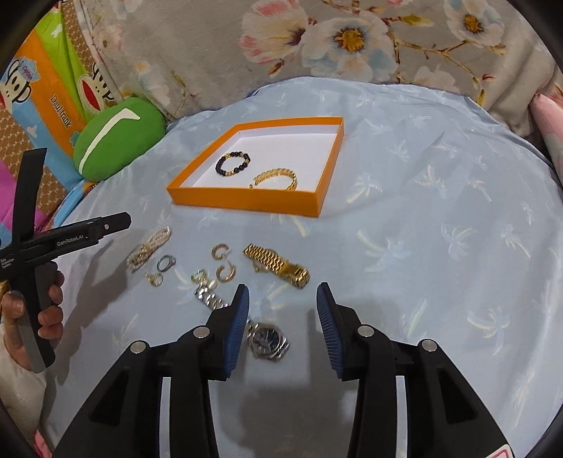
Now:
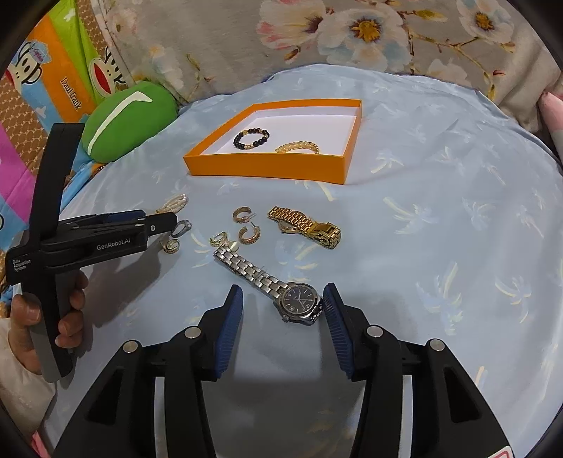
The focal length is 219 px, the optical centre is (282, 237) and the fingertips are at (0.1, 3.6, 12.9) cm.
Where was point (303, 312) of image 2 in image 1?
[270, 351]
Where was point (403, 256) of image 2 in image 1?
[369, 296]
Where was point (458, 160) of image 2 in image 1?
[441, 181]
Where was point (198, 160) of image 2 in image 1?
[180, 191]
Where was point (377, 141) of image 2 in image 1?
[357, 163]
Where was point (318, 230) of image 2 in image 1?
[287, 272]
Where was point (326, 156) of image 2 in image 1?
[298, 191]
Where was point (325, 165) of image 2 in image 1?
[299, 198]
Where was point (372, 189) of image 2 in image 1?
[346, 221]
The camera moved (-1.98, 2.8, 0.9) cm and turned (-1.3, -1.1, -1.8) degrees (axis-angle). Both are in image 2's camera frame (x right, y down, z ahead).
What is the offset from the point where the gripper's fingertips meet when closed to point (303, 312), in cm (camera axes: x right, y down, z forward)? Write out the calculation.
Same point in image 1: (270, 351)
Lens distortion: too large to triangulate
Depth: about 12.1 cm
Right of the camera: about 1.2 cm
Down from the camera: about 4.3 cm
From the fingertips = (right, down, depth) - fingertips = (1.2, 4.3, 12.1) - (0.1, 3.6, 12.9) = (1.1, 0.7, -0.8) cm
Between the fingers? yes
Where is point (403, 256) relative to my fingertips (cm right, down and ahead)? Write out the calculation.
Same point in image 1: (369, 296)
Lens distortion: too large to triangulate
Depth: about 13.7 cm
Right of the camera: about 8.5 cm
Down from the camera: about 1.3 cm
From the fingertips = (right, down, depth) - fingertips = (8.5, 1.3, 13.7) - (0.1, 3.6, 12.9) = (8.4, -2.3, 0.8) cm
Between the fingers? no
